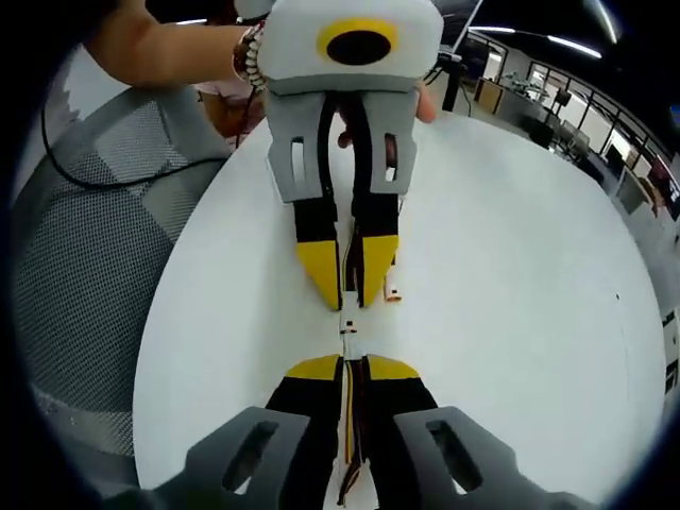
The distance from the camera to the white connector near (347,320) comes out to 141 millimeters.
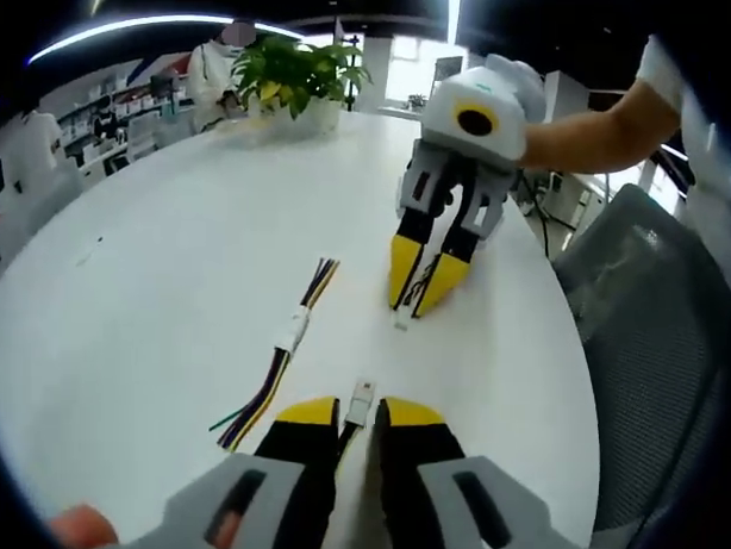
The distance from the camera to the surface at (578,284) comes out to 235 millimeters.
